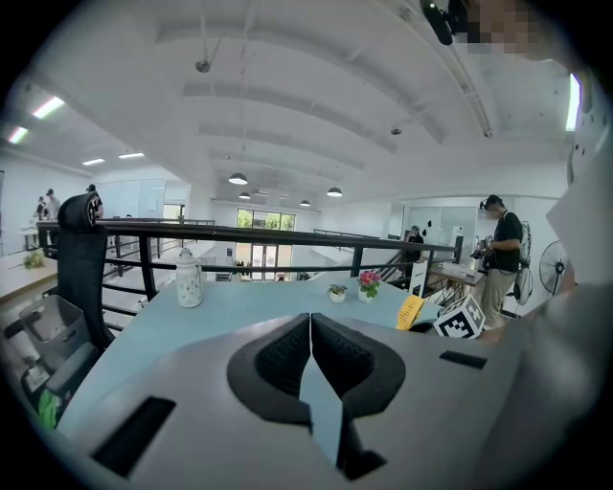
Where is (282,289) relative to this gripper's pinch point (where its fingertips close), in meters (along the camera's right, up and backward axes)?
(-0.131, -0.166, -0.552)

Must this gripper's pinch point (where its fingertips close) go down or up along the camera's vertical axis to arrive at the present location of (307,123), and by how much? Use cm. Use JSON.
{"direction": "up", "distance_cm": 305.0}

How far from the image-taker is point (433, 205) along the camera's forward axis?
4.12 metres

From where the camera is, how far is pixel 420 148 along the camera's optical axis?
2961mm

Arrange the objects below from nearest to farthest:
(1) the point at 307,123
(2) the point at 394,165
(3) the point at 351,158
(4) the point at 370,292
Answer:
(4) the point at 370,292, (1) the point at 307,123, (2) the point at 394,165, (3) the point at 351,158

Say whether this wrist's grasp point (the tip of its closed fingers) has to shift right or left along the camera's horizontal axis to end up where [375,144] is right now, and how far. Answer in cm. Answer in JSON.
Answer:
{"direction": "right", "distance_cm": 187.1}

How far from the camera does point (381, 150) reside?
12.132 feet

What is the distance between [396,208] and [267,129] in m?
5.19

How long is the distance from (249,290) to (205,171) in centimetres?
593.7

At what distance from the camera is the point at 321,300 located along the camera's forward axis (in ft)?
1.95

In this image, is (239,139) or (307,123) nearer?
(307,123)

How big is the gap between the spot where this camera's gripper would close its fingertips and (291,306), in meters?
0.46

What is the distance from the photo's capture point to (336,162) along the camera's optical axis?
464.4 cm

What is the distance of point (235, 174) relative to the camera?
334.2 centimetres

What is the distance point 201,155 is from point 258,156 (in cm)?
191.9

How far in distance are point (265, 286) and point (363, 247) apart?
0.77 metres

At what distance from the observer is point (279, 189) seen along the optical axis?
6309mm

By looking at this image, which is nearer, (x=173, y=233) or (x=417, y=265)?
(x=173, y=233)

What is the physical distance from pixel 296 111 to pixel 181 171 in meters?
3.62

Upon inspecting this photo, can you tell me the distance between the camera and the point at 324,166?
5.04m

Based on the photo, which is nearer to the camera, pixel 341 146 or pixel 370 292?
pixel 370 292

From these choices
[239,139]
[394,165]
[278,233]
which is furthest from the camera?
[394,165]

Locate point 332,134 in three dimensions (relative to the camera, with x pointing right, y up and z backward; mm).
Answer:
(675, 2968, -3357)

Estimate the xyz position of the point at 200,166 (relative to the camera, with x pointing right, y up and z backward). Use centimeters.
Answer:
(-369.5, 267.5, -396.1)

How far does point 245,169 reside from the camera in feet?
16.89

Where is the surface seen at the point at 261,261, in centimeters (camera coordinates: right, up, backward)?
(-240.7, -96.4, -734.2)

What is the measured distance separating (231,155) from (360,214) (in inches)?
203.35
